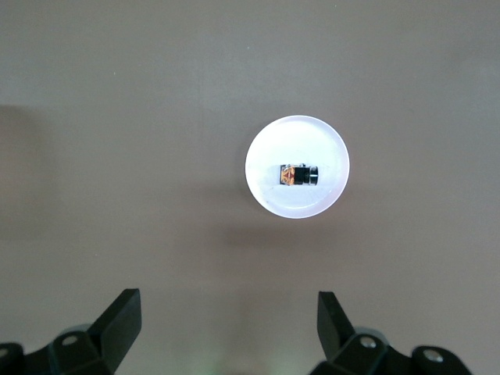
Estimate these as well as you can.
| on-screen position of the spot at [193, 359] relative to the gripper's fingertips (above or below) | Below |
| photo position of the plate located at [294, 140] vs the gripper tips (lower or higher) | Higher |
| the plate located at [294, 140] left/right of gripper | Right |
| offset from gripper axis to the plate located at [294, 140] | 3.6 in to the right and 4.0 in up |
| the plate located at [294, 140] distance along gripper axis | 15.5 in |
